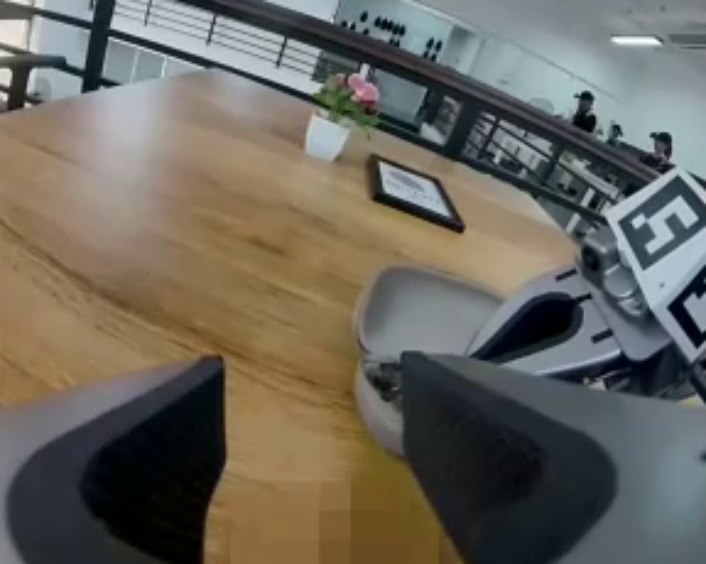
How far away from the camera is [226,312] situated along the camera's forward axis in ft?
0.855

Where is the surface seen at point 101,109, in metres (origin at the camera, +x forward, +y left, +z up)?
(0.411, 0.357, 0.229)

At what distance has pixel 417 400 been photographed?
0.328ft

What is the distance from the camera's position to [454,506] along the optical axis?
81mm

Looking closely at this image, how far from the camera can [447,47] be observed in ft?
17.347

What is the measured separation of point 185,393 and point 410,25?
21.344ft

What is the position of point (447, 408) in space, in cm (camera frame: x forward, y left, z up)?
(8.5, -2.1, -2.9)

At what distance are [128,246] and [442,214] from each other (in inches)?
17.50

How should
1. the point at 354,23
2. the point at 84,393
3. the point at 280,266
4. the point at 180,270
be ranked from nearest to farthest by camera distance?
1. the point at 84,393
2. the point at 180,270
3. the point at 280,266
4. the point at 354,23

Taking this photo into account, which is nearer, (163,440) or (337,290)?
(163,440)

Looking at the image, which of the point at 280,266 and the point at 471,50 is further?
the point at 471,50

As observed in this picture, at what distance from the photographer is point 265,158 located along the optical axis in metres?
0.500

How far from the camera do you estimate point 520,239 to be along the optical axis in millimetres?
658

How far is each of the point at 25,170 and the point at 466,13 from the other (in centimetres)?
649.6

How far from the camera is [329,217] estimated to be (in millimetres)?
437

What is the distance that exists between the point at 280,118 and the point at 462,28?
6103 millimetres

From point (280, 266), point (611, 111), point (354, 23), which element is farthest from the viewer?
point (611, 111)

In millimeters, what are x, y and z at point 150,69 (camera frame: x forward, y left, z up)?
(4092, 2838, 2860)

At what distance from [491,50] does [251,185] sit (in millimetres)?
6494

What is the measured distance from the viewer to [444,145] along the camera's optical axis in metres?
1.083

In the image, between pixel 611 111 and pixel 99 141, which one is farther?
pixel 611 111

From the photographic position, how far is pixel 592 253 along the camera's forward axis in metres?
0.234

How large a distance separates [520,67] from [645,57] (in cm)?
263.6
